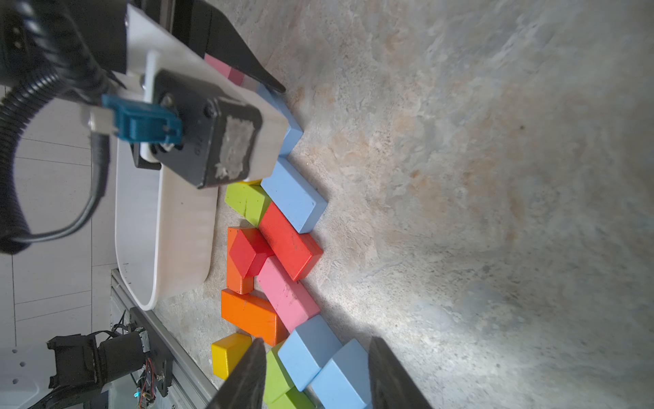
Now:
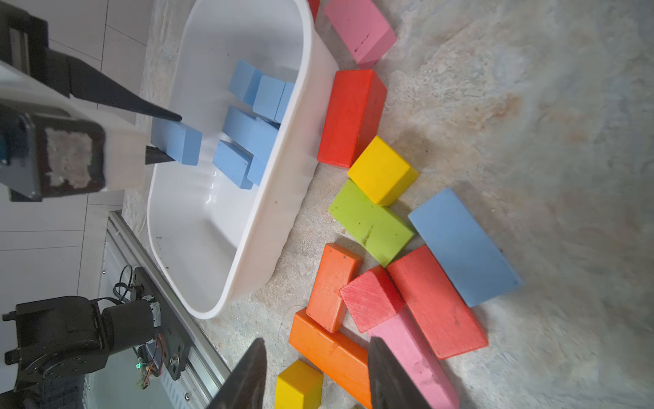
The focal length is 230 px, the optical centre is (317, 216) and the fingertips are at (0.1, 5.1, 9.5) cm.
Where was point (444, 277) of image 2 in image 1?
[283, 218]
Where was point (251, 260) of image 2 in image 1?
[174, 252]
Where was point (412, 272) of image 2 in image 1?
[269, 224]
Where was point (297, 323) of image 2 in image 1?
[223, 298]
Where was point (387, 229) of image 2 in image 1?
[253, 199]
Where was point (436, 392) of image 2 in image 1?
[296, 307]
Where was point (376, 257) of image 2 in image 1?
[252, 222]
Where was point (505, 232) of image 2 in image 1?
[316, 175]
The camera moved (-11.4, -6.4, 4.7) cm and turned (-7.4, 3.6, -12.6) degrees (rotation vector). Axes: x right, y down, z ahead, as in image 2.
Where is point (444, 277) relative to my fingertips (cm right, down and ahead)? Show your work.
Same point in image 1: (283, 218)
Lens distortion: small
With the camera's turn undone = (283, 218) rotated by (7.4, -3.6, 12.6) degrees = (271, 179)
Parallax in x = 271 - 444 = -173 px
Pixels from centre = 271 - 317 = -46 px
Depth = (focal length × move right - pixels from centre × move ahead) / parallax = (230 × (-11.4) - (-46) × 4.7) / (-173) = (-2622 - (-216.2)) / (-173) = -2405.8 / (-173) = 13.9 cm
Right of the camera ≈ 7.8 cm
Down from the camera ≈ 3.4 cm
Offset = (right, down, depth) - fingertips = (7.8, 3.4, 13.9) - (0.1, 5.1, 9.5) = (7.7, -1.7, 4.4) cm
If I closed now, would that point be between the fingertips? no
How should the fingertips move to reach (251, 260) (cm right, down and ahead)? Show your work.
Same point in image 1: (174, 252)
Lens distortion: small
With the camera's turn undone = (174, 252) rotated by (7.4, -3.6, 12.6) degrees = (152, 188)
Parallax in x = 152 - 251 = -99 px
Pixels from centre = 152 - 317 = -165 px
Depth = (focal length × move right - pixels from centre × move ahead) / parallax = (230 × (-11.4) - (-165) × 4.7) / (-99) = (-2622 - (-775.5)) / (-99) = -1846.5 / (-99) = 18.7 cm
Right of the camera ≈ -5.3 cm
Down from the camera ≈ 3.3 cm
Offset = (right, down, depth) - fingertips = (-5.3, 3.3, 18.7) - (0.1, 5.1, 9.5) = (-5.4, -1.8, 9.2) cm
If I closed now, would that point be between the fingertips? no
